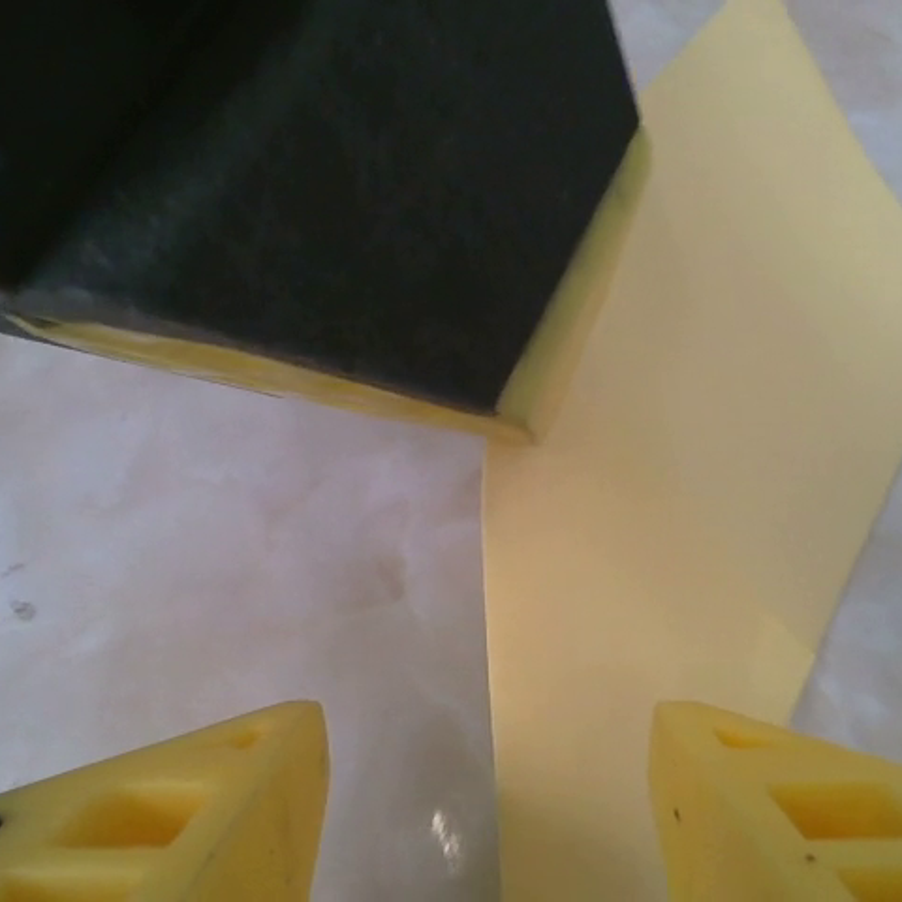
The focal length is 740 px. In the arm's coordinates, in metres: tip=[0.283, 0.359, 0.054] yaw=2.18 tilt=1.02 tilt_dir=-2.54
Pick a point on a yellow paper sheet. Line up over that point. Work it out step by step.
Yellow paper sheet: at (677, 536)
Going straight down, the gripper lands at: (485, 791)
Offset right in the image ≈ 0.039 m
Offset up in the image ≈ 0.047 m
Image right, in the arm's axes = (cos(yaw), sin(yaw)) = (cos(2.18), sin(2.18)) = (-0.572, 0.820)
Image up, in the arm's axes = (-sin(yaw), cos(yaw)) = (-0.820, -0.572)
Move = offset right × image right + offset up × image up = 0.039 × (-0.572, 0.820) + 0.047 × (-0.820, -0.572) = (-0.061, 0.005) m
Target = tip + move = (0.283, 0.359) + (-0.061, 0.005) = (0.222, 0.364) m
Length of the move = √((-0.061)² + 0.005²) = 0.061 m
Lined up before moving (within 0.02 m)? 0.061 ≥ 0.02, so no
